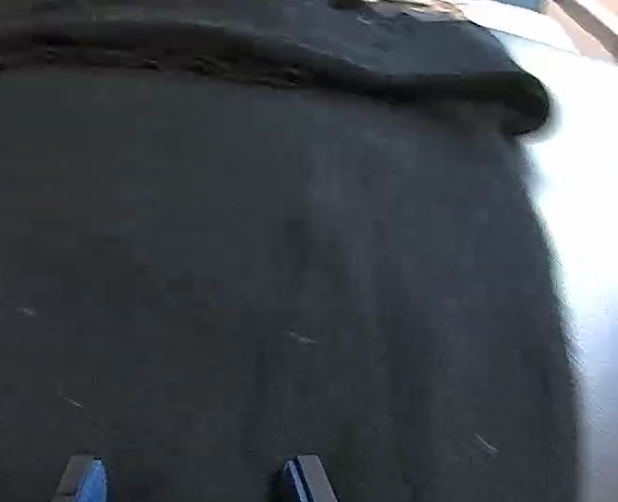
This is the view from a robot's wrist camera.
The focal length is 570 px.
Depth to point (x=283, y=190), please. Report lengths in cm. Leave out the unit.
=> 23.0
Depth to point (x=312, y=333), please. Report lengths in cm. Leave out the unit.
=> 17.6
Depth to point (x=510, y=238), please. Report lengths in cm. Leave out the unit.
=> 23.1
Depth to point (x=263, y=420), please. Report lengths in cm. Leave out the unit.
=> 15.0
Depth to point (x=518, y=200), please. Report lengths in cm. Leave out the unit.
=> 25.3
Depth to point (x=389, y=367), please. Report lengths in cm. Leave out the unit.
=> 16.7
